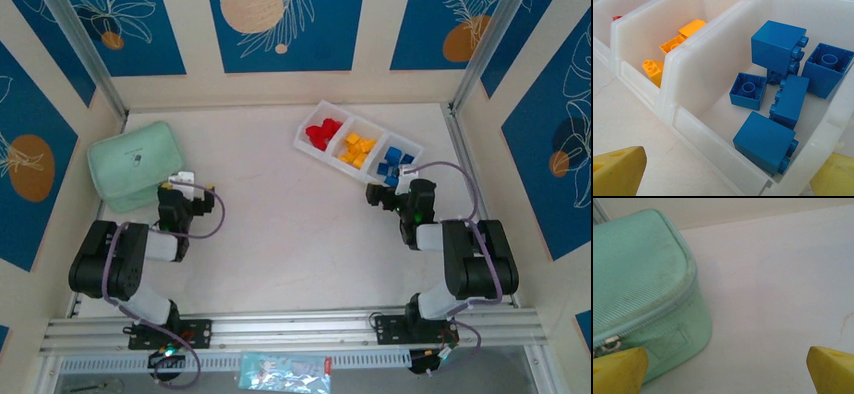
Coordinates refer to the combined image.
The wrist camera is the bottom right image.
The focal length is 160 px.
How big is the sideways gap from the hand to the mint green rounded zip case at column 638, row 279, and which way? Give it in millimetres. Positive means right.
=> -73
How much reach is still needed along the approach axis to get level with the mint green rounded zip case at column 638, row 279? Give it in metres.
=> 0.055
